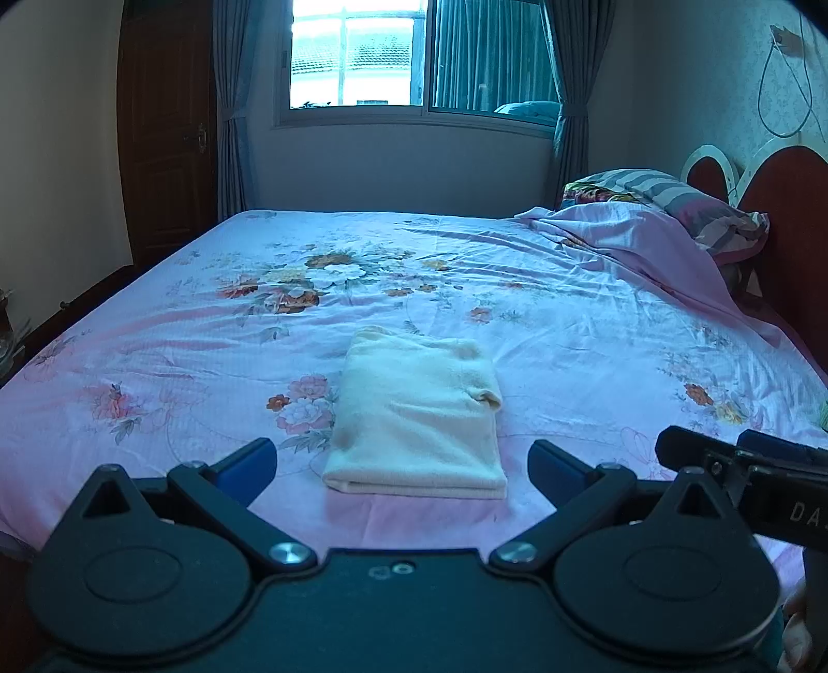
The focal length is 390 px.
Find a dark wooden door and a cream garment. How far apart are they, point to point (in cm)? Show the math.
Dark wooden door: pixel (166, 135), depth ~ 184.1 cm
Cream garment: pixel (414, 414), depth ~ 42.6 cm
Offset in the image plane ~ 212.8 cm
Depth offset = 184.1 - 42.6 = 141.5 cm
Distance = sqrt(offset in the image plane**2 + depth offset**2) = sqrt(212.8**2 + 141.5**2) = 255.6 cm
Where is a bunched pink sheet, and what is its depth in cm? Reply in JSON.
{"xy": [647, 244], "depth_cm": 88.8}
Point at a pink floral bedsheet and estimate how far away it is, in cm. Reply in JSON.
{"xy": [570, 352], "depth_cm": 60.5}
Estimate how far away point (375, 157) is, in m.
1.965
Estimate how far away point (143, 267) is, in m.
2.254
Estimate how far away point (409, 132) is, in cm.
189.6
